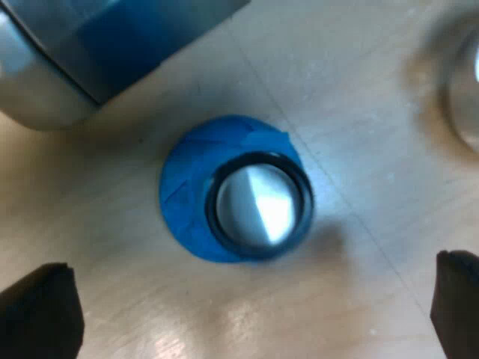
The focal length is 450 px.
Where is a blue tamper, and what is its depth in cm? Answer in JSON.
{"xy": [196, 192], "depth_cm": 14.8}
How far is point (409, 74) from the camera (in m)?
0.170
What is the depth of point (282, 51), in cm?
16.3
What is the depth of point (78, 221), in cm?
16.0
